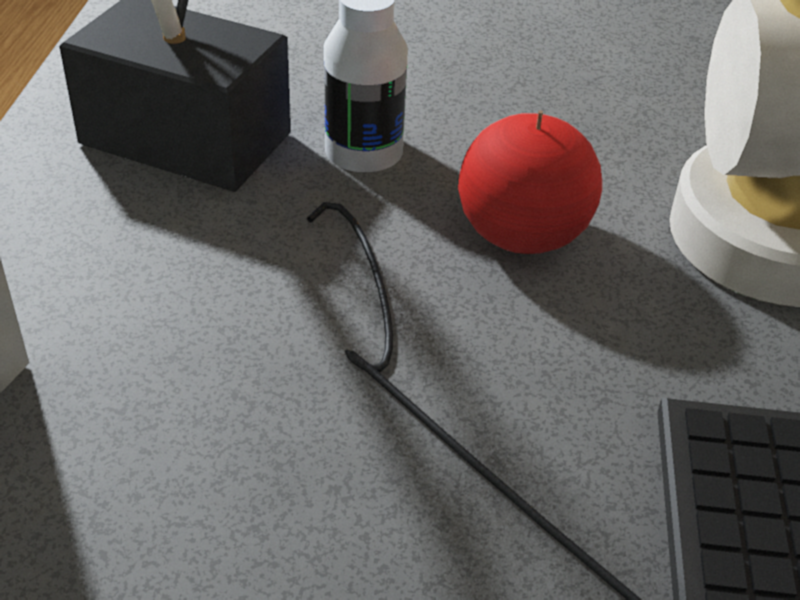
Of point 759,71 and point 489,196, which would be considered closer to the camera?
point 759,71

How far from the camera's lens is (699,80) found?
0.734 meters

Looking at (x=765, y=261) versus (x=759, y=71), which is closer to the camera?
(x=759, y=71)

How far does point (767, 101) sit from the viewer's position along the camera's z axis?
503 millimetres

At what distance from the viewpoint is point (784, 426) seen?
0.487m

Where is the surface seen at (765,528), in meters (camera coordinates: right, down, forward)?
(0.149, 0.093, 0.445)

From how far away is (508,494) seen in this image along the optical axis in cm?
47.0

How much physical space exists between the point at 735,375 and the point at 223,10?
1.483 ft

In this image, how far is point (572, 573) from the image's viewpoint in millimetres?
446

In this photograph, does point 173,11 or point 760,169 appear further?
point 173,11

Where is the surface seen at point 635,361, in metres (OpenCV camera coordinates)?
(0.116, 0.030, 0.537)

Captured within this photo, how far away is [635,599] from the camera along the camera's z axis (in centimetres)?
43.4

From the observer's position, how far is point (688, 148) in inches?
26.56

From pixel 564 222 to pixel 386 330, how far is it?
0.107 metres

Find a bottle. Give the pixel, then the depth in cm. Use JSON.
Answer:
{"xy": [365, 87], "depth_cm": 60.4}

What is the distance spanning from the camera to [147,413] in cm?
50.0

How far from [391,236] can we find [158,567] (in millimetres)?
234

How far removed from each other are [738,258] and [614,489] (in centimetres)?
15.4
